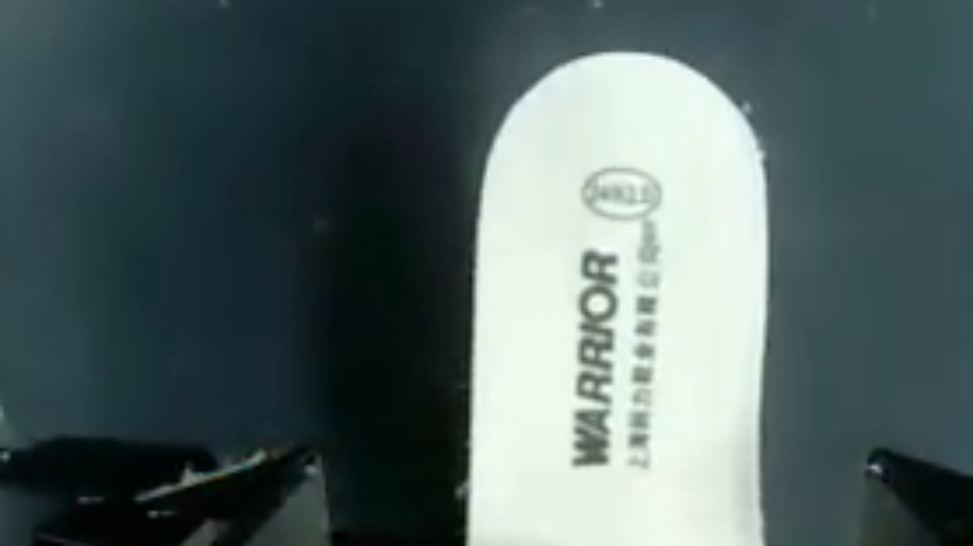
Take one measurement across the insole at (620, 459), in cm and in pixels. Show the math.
Real size ≈ 6.8 cm
Edges: (471, 464), (758, 456)
Apparent size = √((758 − 471)² + (464 − 456)²) = 287 px
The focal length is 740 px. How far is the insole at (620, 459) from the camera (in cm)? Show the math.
Distance from the camera = focal length × real size / apparent size = 740 × 6.8 / 287 = 17.5 cm
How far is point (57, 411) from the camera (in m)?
0.362
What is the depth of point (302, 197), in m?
0.323
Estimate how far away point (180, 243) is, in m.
0.334
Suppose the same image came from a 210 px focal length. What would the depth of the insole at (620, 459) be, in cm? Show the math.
Distance from the camera = focal length × real size / apparent size = 210 × 6.8 / 287 = 5.0 cm
